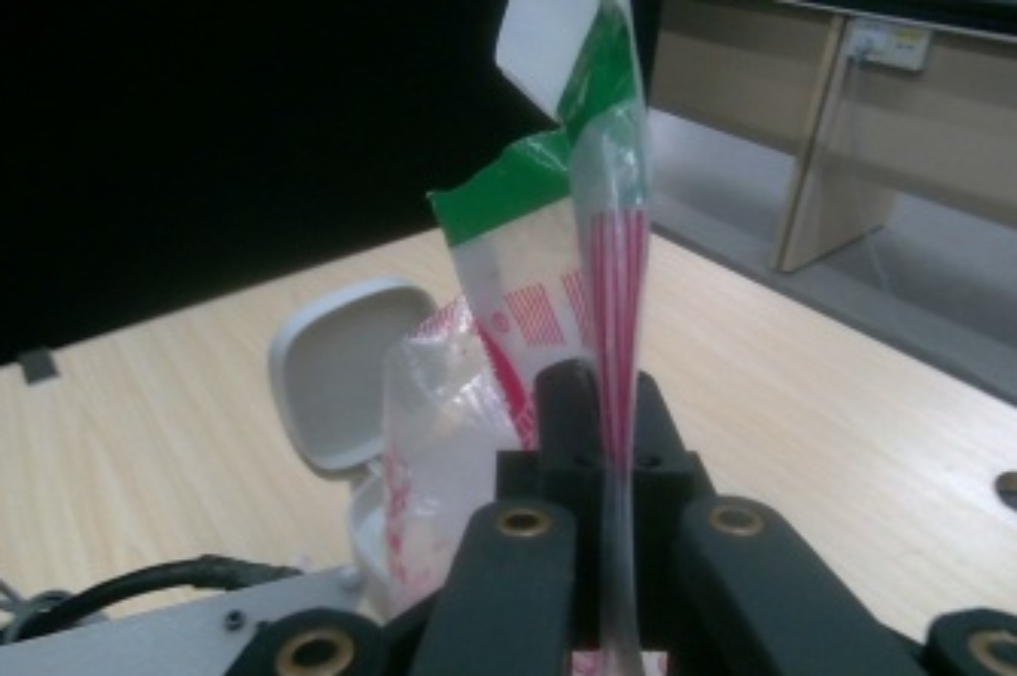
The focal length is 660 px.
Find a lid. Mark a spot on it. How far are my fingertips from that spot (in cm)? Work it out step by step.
Where the fingertips would meet: at (577, 403), depth ≈ 11.2 cm
Lid: at (330, 342), depth ≈ 25.0 cm
Forward = object depth - fingertip depth = 25.0 - 11.2 = 13.8 cm
Right of the fingertips ≈ -8.3 cm
Down from the fingertips ≈ -1.5 cm
Total distance = √(forward² + right² + down²) = √(13.8² + (-8.3)² + (-1.5)²) = 16.2 cm
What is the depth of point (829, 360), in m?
0.517
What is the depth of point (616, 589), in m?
0.077
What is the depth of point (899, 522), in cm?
39.2
